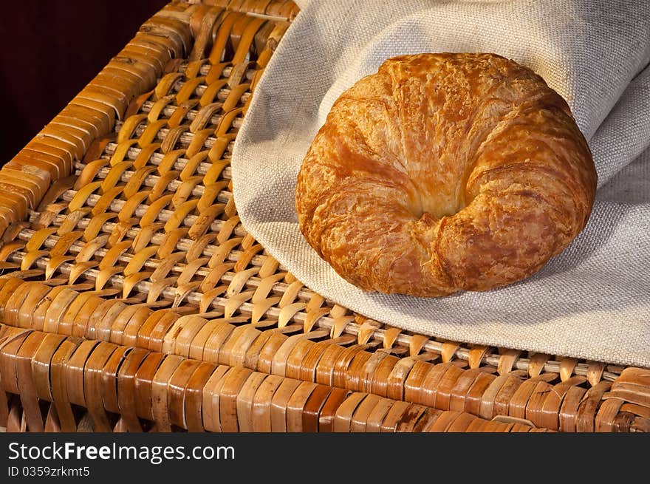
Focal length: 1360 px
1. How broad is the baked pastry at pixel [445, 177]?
13 cm
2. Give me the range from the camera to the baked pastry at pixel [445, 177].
59 cm
